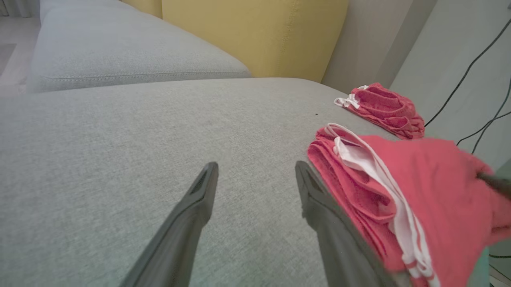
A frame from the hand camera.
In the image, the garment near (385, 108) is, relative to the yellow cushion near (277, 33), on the right.
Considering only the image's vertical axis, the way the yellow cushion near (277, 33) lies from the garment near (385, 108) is up.
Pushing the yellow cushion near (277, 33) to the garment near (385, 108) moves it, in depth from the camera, closer
